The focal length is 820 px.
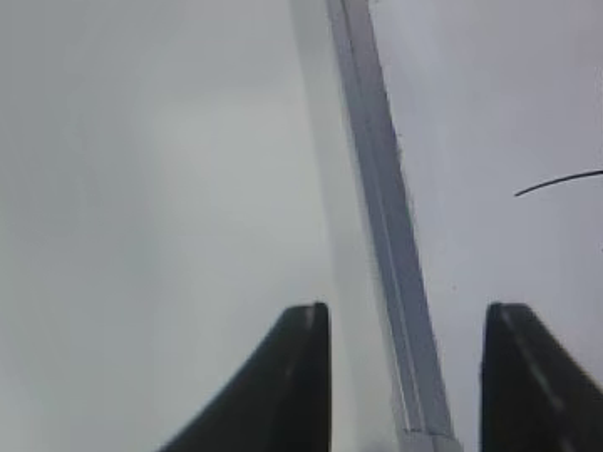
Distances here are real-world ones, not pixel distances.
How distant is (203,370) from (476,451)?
11.9 centimetres

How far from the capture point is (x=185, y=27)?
39.2cm

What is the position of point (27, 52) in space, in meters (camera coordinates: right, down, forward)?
(-0.127, -0.081, 0.397)

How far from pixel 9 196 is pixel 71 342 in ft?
0.235

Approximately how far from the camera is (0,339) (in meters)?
0.376

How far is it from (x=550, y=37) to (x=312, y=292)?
162mm

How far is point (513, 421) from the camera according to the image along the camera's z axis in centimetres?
9.7

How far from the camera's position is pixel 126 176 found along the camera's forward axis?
15.08 inches

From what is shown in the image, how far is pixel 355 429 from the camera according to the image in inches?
13.96

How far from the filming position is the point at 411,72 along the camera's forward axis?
0.377m

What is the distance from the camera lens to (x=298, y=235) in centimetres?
37.1

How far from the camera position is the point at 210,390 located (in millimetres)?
364

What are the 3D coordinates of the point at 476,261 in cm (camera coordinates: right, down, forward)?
(7.7, 1.6, 36.0)

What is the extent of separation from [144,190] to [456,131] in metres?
0.143

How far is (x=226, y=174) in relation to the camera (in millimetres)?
379

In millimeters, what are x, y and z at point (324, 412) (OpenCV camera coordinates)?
(3, 25, 113)

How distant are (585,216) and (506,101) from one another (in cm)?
6.4

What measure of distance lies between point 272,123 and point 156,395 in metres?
0.128
